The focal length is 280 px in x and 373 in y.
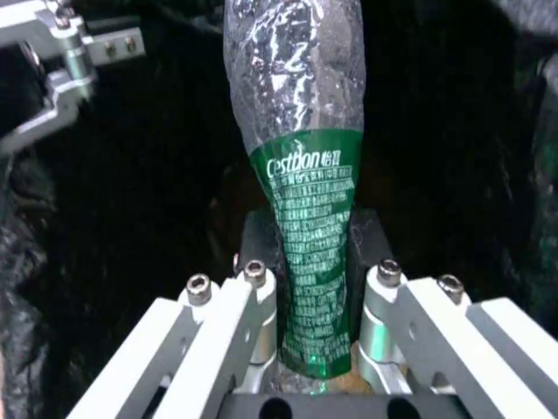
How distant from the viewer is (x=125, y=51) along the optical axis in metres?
0.162

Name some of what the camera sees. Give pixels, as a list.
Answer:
- clear green-labelled bottle [301, 204]

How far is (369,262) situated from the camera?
0.090 meters

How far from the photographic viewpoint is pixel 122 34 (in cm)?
16.0

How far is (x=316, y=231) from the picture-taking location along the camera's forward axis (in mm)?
98

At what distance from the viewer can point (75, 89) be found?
0.459 ft

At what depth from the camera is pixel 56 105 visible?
0.136 metres

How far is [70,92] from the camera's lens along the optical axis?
0.139 meters

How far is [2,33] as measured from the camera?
0.119m
